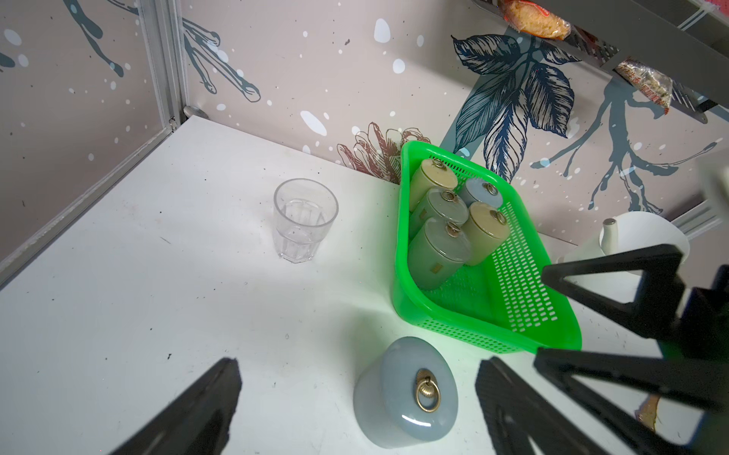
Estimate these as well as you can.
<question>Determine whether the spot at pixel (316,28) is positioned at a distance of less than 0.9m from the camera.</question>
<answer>Yes.</answer>
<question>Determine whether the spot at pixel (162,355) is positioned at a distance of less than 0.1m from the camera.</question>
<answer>No.</answer>
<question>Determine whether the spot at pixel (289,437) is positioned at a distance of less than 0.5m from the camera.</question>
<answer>Yes.</answer>
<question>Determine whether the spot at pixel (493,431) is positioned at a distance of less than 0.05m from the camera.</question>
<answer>No.</answer>
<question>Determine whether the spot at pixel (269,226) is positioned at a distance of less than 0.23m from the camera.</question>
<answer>No.</answer>
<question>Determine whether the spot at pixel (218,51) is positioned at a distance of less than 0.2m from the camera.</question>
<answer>No.</answer>
